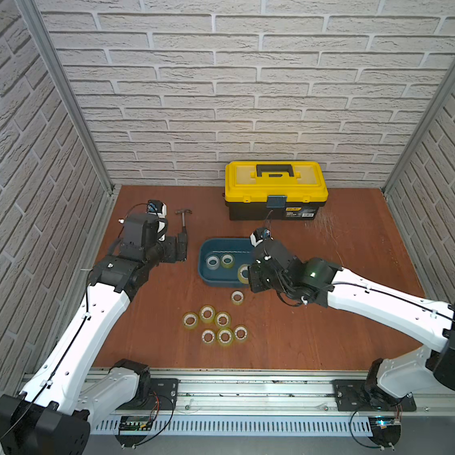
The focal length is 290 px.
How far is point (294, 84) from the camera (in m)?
0.93
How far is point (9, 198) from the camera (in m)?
0.71
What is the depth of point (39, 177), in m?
0.82
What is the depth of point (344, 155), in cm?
115.7
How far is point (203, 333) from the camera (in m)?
0.84
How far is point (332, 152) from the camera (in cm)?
113.7
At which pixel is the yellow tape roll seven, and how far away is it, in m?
(207, 336), 0.846 m
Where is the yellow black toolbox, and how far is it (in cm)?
(254, 190), 100.7 cm
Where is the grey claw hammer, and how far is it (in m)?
(183, 212), 1.138 m
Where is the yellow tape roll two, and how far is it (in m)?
(189, 320), 0.879 m
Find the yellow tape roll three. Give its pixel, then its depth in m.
(207, 313), 0.890 m
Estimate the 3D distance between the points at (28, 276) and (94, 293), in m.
0.43
